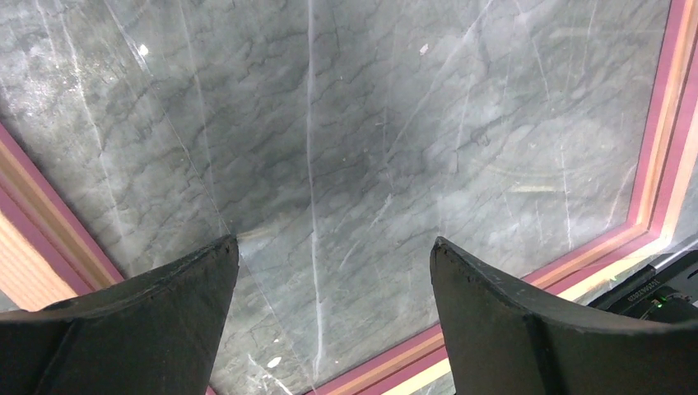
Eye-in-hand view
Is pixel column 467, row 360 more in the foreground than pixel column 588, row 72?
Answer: Yes.
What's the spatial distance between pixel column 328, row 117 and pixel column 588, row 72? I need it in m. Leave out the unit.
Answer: 0.145
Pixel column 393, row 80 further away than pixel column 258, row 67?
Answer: Yes.
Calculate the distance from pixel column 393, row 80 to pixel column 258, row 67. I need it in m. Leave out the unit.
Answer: 0.055
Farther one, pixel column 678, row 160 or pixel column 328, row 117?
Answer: pixel column 678, row 160
